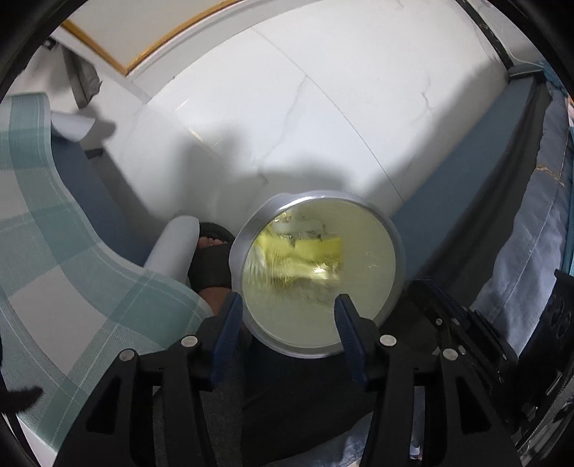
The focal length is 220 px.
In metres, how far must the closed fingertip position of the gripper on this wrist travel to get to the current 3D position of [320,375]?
0.180

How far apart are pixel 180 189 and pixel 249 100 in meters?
0.225

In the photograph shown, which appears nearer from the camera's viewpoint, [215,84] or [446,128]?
[215,84]

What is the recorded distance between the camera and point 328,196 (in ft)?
0.715

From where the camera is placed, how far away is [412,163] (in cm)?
44.6

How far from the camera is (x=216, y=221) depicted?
1.381ft

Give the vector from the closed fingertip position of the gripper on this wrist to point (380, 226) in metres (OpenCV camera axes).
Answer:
(0.119, -0.060, 0.132)

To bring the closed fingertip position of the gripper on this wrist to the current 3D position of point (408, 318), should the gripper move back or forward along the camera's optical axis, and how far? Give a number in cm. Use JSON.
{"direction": "forward", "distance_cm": 9.5}

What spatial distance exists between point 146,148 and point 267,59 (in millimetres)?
319

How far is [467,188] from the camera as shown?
26.9cm

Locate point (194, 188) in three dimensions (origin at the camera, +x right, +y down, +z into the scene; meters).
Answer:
(-0.182, -0.114, 0.399)

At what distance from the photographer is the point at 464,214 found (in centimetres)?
24.1

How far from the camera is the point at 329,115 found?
398mm

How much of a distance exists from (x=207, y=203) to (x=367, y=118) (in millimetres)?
390

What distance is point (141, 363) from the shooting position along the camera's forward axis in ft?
0.198

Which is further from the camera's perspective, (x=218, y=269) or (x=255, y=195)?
(x=255, y=195)

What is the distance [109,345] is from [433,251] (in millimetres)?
367

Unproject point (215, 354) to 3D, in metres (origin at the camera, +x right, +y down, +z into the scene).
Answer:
(-0.027, 0.039, 0.071)

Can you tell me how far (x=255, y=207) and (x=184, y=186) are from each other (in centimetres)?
15.2

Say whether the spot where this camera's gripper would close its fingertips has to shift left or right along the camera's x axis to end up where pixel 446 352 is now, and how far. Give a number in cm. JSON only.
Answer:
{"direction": "right", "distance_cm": 6.2}

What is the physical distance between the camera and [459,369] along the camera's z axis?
5.3 centimetres

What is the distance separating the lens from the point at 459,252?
0.725 feet

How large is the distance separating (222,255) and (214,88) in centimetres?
34.0

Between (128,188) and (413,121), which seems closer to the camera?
(128,188)

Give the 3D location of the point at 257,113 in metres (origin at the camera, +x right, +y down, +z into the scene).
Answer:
(-0.059, -0.263, 0.379)
